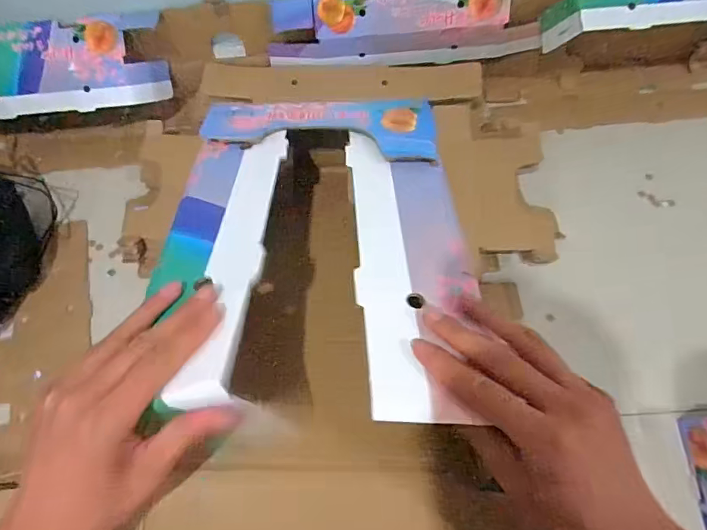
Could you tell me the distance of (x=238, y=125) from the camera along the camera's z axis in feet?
1.618

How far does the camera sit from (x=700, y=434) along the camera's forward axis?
0.836 metres

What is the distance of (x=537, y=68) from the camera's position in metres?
1.047

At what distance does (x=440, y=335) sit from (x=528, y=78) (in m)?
0.921

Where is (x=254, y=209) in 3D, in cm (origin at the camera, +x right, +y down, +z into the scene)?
(-8.4, -4.6, 38.9)

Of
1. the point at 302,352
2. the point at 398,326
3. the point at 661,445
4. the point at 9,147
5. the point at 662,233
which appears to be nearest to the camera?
the point at 398,326

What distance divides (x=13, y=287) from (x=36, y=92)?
41.3 centimetres

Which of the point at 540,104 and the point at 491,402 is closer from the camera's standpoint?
the point at 491,402

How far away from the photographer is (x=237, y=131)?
0.488 m

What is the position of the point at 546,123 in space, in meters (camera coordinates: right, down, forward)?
(0.439, -0.324, 1.128)

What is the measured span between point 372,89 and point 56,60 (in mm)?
659

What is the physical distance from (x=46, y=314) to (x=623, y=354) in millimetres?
1136

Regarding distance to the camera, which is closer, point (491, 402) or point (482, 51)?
point (491, 402)

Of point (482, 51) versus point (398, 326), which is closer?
point (398, 326)

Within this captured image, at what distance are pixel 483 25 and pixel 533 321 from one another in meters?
0.600

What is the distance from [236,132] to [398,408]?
0.334 meters

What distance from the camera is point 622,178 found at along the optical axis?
3.592 ft

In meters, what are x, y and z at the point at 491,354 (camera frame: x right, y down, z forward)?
(0.087, 0.057, 0.311)

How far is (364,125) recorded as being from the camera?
1.654ft

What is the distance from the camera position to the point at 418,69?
1016 mm

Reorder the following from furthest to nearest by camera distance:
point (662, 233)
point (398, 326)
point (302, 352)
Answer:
point (662, 233) > point (302, 352) > point (398, 326)

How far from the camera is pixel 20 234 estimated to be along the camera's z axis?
96.4 cm

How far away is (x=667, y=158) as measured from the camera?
105.9cm
